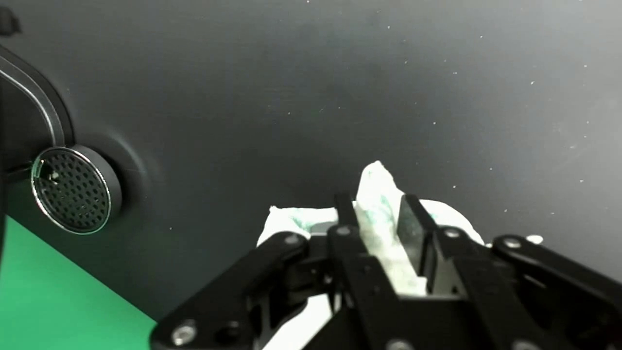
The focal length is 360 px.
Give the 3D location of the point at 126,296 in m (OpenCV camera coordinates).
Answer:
(-0.222, 0.142, 0.425)

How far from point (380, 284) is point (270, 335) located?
0.133 ft

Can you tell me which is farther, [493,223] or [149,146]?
[149,146]

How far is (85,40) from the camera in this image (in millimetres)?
332

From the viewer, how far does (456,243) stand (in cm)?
12.1

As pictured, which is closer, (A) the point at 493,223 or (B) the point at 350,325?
(B) the point at 350,325

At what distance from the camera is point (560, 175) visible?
0.281 meters

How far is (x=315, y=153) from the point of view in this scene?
1.048 feet

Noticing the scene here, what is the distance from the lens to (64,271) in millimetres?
414

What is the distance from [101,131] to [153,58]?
98 millimetres

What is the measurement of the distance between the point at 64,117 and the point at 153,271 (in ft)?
0.610

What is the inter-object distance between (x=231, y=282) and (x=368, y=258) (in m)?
0.039

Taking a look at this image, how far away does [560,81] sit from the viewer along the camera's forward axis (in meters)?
0.261

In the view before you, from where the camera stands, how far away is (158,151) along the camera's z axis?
1.157ft

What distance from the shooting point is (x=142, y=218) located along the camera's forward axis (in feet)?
1.255

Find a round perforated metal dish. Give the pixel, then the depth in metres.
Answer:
(75, 189), 0.346 metres

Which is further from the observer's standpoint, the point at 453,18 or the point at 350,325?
the point at 453,18

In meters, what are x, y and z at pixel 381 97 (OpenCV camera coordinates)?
(0.056, -0.065, 0.292)
